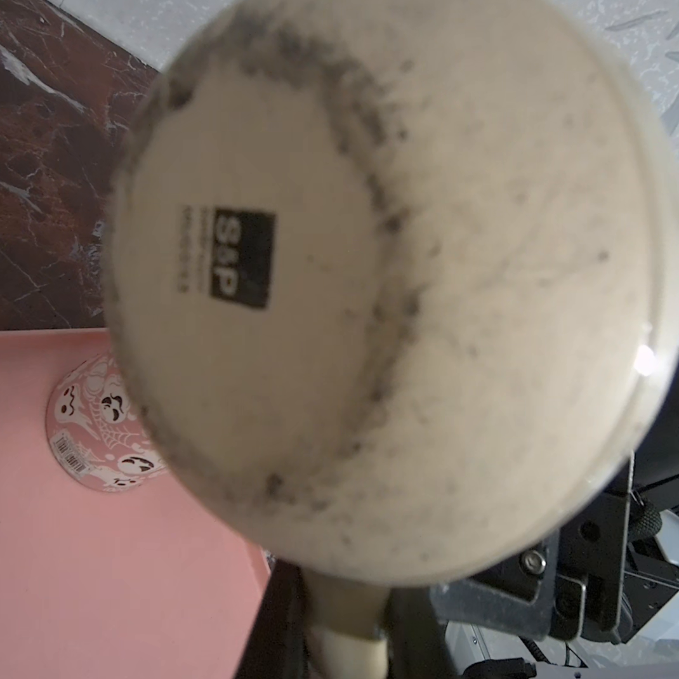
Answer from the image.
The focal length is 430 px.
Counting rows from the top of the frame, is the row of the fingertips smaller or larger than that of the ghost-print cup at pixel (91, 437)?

Larger

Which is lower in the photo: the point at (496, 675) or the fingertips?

The point at (496, 675)

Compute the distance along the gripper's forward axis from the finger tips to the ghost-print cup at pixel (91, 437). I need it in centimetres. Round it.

13 centimetres

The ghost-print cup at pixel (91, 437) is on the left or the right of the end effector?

Left

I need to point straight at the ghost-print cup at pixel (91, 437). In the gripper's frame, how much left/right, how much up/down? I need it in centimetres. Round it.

16 centimetres to the left, 8 centimetres down

